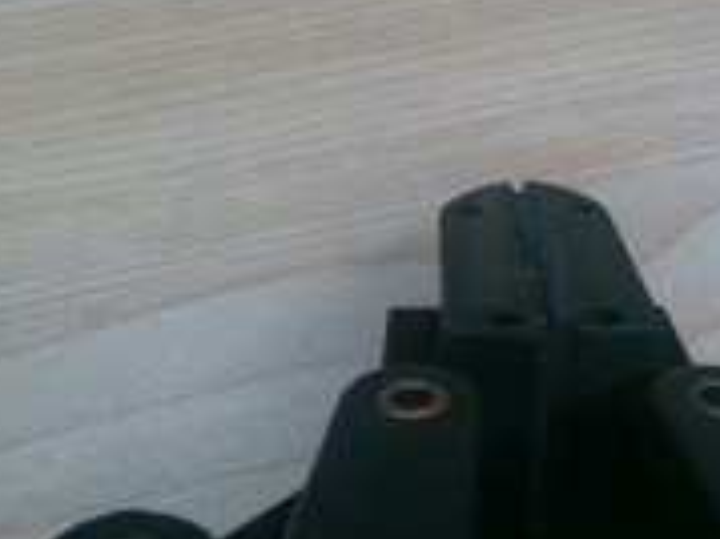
depth from camera for point [142, 251]
Answer: ~0.122 m
Any idea how far point [335, 271] is from point [432, 227]?
Answer: ~0.015 m
How far off is point [432, 227] from whoever took this picture?
Answer: ~0.119 m
